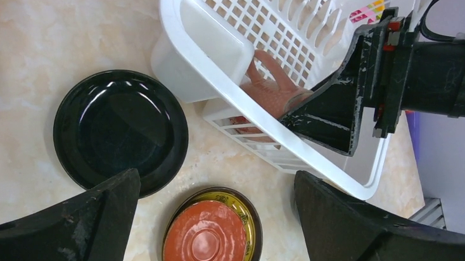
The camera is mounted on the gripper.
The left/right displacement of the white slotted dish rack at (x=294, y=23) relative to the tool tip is 13.6 cm to the right.
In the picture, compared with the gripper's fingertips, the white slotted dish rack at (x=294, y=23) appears higher.
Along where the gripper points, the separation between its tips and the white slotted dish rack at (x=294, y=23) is 37.4 cm.
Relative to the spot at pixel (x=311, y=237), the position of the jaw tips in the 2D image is higher.
